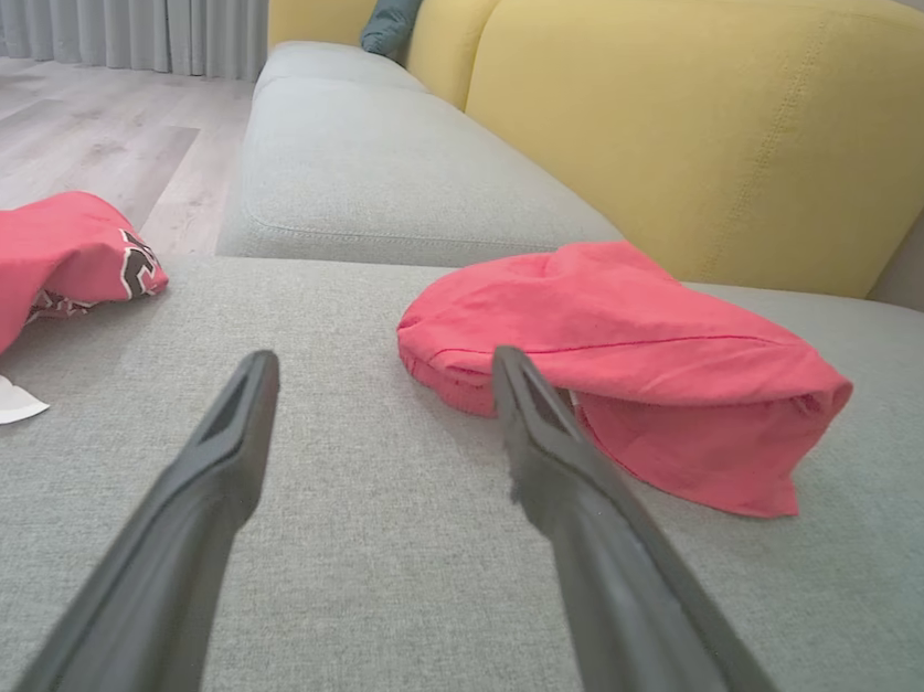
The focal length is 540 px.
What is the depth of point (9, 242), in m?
0.30
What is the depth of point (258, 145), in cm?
89.8
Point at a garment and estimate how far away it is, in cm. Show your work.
Position in the image: (615, 360)
Edges: (434, 282), (821, 435)
Span in the image = sqrt((821 - 434)^2 + (435 - 282)^2) = 416 px
Real span ≈ 20.0 cm
Distance = focal length * real span / span in the image = 540 * 20.0 / 416 = 26.0 cm
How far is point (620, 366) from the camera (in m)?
0.25
